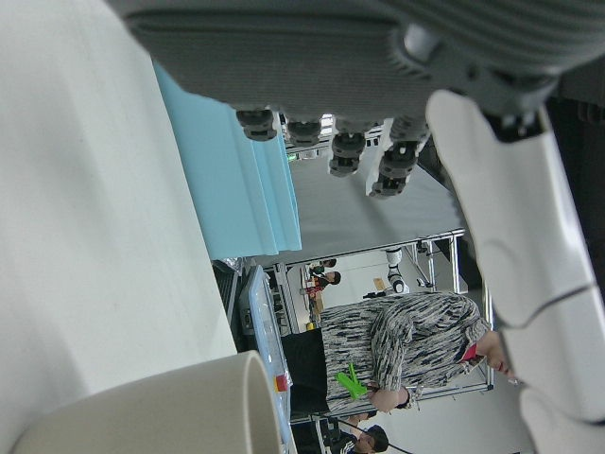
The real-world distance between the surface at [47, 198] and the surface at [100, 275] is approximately 0.06 m.
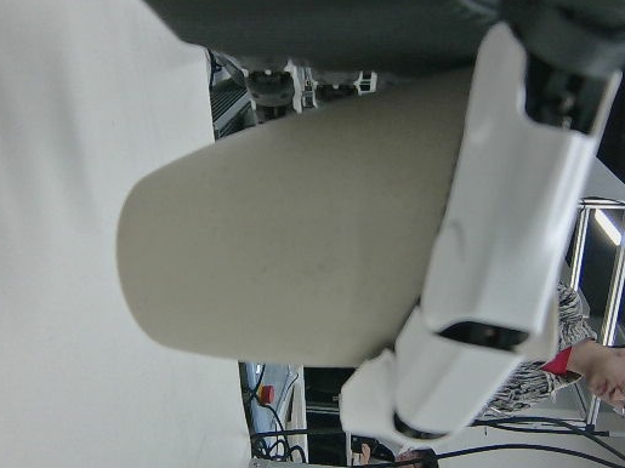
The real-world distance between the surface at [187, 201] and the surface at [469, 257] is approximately 0.07 m.
